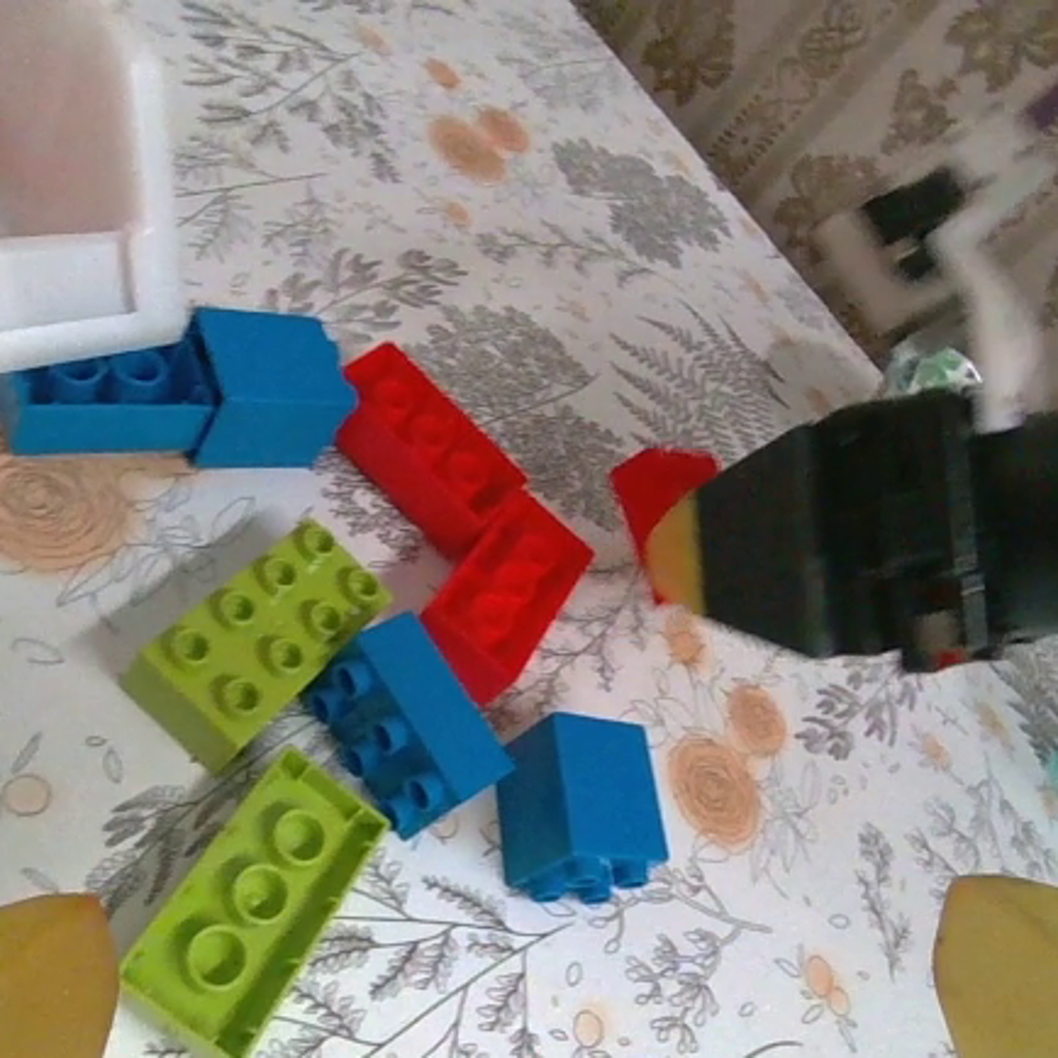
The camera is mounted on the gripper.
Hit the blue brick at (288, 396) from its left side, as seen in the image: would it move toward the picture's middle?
yes
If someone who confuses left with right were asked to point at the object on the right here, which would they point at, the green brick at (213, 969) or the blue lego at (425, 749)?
the green brick
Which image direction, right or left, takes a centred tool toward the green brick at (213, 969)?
left
